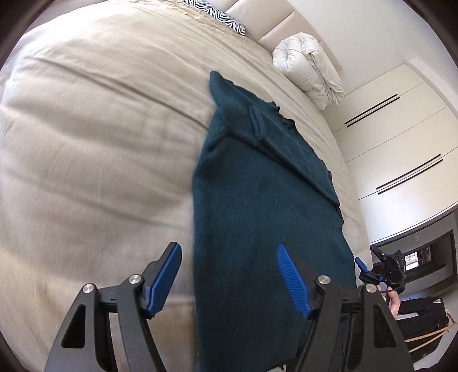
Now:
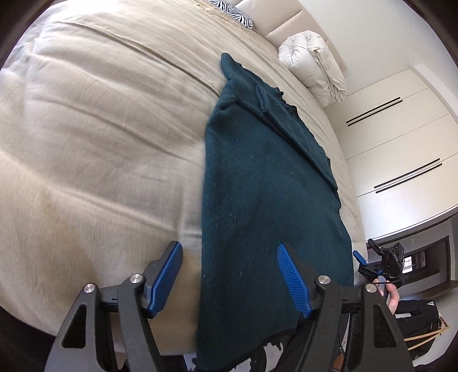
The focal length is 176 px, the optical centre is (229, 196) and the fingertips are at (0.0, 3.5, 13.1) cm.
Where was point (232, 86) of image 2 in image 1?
[222, 114]
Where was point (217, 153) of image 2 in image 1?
[206, 210]
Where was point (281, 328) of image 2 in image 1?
[282, 358]
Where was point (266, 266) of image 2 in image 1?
[264, 309]
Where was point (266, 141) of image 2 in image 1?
[262, 175]
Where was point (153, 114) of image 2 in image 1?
[130, 179]
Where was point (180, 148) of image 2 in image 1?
[164, 213]
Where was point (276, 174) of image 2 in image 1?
[273, 214]
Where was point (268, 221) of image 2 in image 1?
[265, 273]
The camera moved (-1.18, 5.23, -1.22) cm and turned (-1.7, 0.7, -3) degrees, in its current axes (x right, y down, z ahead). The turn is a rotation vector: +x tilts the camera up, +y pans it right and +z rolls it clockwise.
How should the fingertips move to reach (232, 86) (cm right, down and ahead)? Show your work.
Match in image 1: (222, 114)
Lens distortion: too large to triangulate
Estimated depth ≈ 24.8 cm
Right of the camera ≈ 0.6 cm
Down from the camera ≈ -18.1 cm
From the fingertips = (right, down, depth) - fingertips = (0.6, -18.1, 24.8) - (0.0, 3.5, 13.1) = (0.6, -21.6, 11.7) cm
Between the fingers? no
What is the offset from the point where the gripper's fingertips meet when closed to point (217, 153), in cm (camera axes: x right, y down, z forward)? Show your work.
Match in image 1: (206, 210)
Lens distortion: small
Without the rotation = (206, 210) rotated by (1.7, -0.7, 3) degrees = (203, 203)
Parallax in y = 203 - 153 = 50 px
Pixels from centre = 203 - 196 = 7 px
Depth = (focal length × move down - pixels from centre × move ahead) / parallax = (176 × 5.23 - 7 × (-1.22)) / 50 = (920.48 - (-8.54)) / 50 = 929.02 / 50 = 18.6 cm
Right of the camera = (x - centre x) × depth / focal length = (217 - 229) × 18.6 / 176 = -1.3 cm
Down from the camera = (y - centre y) × depth / focal length = (153 - 196) × 18.6 / 176 = -4.5 cm
From the fingertips = (right, down, depth) - fingertips = (-1.3, -4.5, 18.6) - (0.0, 3.5, 13.1) = (-1.3, -8.0, 5.5) cm
Between the fingers? no
